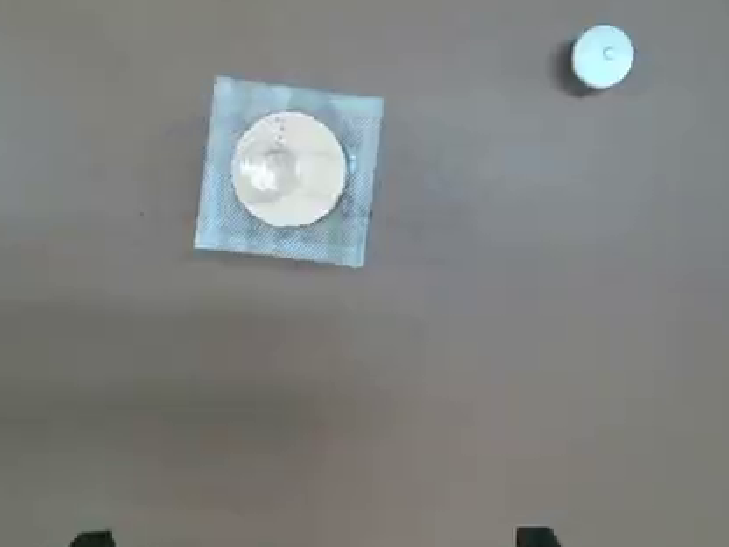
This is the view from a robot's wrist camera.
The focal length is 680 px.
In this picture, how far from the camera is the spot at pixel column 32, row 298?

about 25.1 inches

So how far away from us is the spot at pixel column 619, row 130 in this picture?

about 24.5 inches

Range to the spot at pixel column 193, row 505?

about 25.7 inches

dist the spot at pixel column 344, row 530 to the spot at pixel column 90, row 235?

about 14.7 inches

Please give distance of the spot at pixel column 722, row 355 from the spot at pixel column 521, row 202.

about 9.5 inches

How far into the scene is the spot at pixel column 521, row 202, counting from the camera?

about 24.7 inches

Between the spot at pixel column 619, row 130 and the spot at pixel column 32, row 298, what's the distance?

about 22.4 inches

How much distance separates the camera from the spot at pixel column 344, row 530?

about 25.8 inches

